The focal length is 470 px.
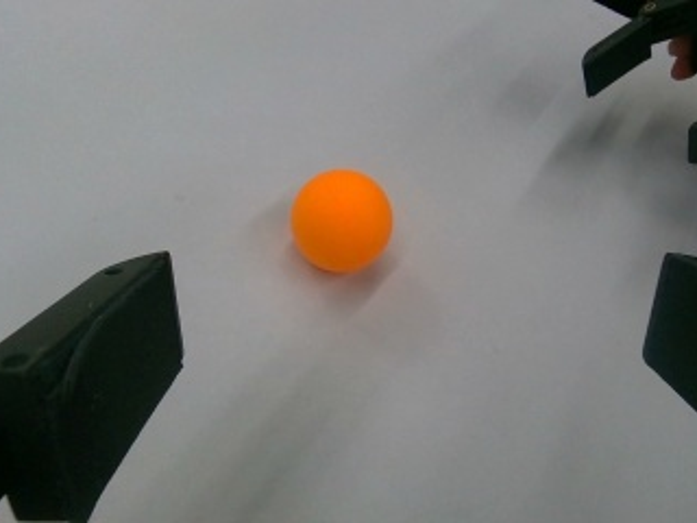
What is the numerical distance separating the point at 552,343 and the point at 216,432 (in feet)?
0.455

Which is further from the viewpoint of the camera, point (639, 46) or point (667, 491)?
point (639, 46)

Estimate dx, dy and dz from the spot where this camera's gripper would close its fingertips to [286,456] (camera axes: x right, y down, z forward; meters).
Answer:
(-0.033, 0.062, 0.043)

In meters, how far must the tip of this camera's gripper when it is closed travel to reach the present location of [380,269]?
0.093

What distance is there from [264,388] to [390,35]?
0.817ft

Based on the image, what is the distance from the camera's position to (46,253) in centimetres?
17.9

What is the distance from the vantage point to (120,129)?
0.726 feet

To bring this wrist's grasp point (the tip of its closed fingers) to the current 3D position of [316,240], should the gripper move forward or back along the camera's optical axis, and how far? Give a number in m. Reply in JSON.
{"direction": "forward", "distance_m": 0.065}

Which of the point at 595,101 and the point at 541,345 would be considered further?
the point at 595,101

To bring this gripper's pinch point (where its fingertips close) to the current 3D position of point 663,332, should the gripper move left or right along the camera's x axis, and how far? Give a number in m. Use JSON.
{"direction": "right", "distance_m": 0.047}

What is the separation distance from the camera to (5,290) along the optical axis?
169mm

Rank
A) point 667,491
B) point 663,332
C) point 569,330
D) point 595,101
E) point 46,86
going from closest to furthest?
point 663,332
point 667,491
point 569,330
point 46,86
point 595,101

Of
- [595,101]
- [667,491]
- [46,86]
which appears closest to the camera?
[667,491]

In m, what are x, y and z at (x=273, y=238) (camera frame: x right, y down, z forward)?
(-0.032, -0.010, 0.203)

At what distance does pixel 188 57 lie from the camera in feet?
0.850

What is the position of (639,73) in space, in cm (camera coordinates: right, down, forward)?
(22.0, -14.3, 34.9)

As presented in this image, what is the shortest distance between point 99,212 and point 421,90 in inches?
7.50

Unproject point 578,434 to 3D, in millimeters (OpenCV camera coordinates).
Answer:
(88, 66, 178)

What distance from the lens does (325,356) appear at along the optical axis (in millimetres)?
177

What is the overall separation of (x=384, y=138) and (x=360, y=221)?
0.096 meters

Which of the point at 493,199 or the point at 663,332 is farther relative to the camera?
the point at 493,199

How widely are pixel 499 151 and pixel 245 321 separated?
175 millimetres

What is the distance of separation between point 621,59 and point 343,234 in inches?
7.52

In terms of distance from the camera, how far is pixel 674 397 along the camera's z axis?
0.639 feet

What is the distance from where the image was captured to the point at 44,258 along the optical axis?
178 millimetres

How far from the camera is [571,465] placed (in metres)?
0.170

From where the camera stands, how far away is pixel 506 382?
18.5 centimetres
